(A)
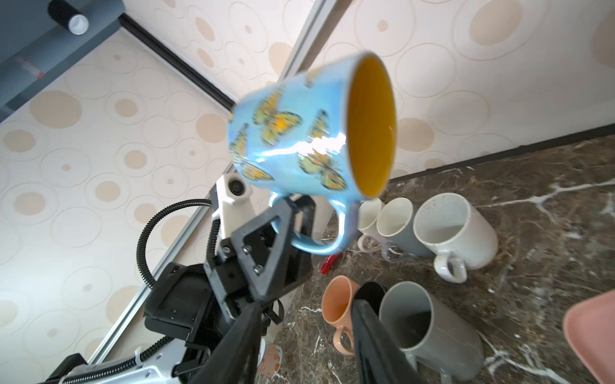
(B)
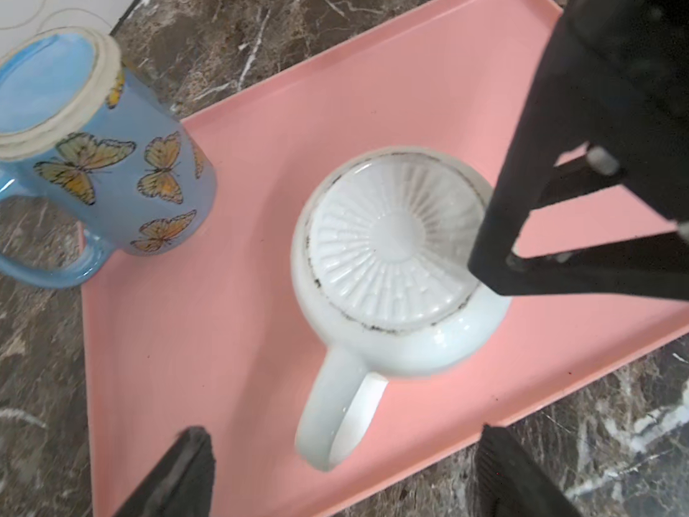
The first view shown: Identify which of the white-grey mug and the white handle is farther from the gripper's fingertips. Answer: The white handle.
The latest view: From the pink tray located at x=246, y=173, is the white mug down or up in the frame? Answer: Down.
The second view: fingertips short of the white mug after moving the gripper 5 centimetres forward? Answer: Yep.
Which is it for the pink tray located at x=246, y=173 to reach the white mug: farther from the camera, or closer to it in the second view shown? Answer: Closer.
